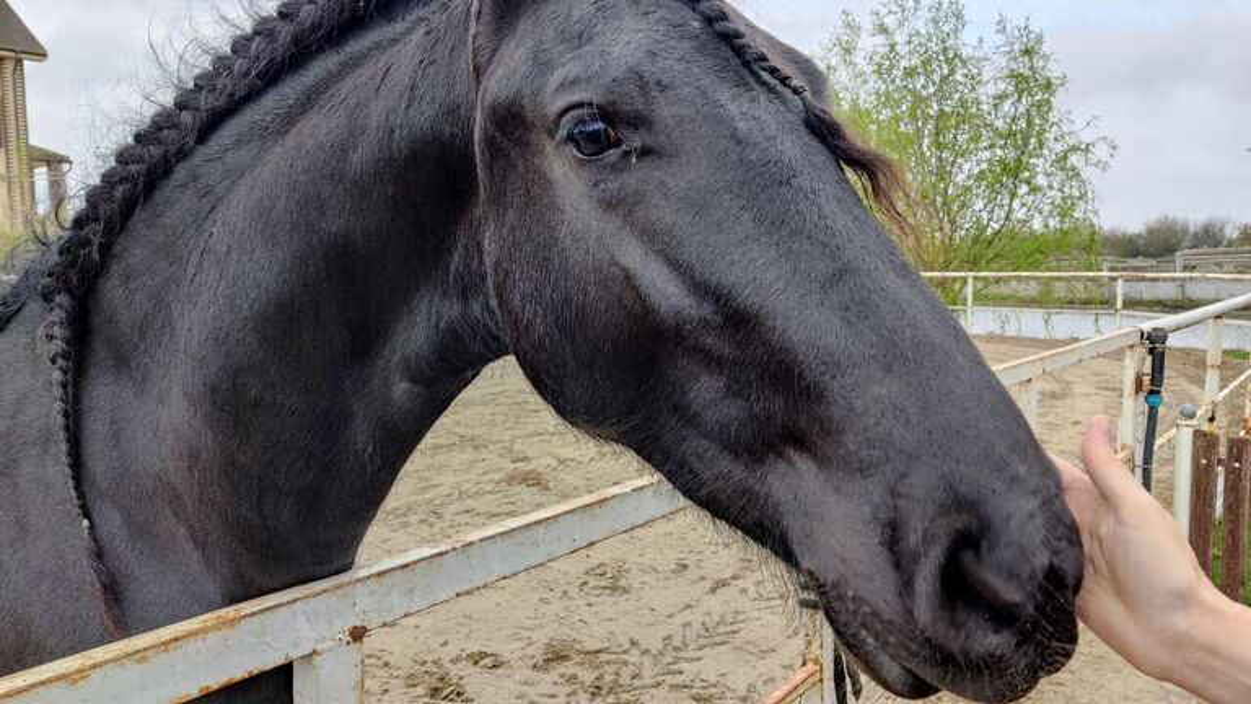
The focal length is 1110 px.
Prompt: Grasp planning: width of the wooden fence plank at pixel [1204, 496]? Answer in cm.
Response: 8.8 centimeters

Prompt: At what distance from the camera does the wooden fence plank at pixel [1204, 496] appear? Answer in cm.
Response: 400.4 centimeters

